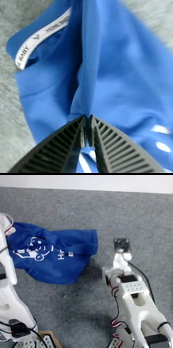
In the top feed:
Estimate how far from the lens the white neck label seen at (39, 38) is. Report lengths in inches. The depth is 7.1 inches.
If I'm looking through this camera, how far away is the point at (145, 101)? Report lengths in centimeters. It's 19.2 centimeters away.
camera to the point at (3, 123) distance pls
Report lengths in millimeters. Looks like 194 millimeters.
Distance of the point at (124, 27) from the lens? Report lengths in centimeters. I'd say 18.5 centimeters.
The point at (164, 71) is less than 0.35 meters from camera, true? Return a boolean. true
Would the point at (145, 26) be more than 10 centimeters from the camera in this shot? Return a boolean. true
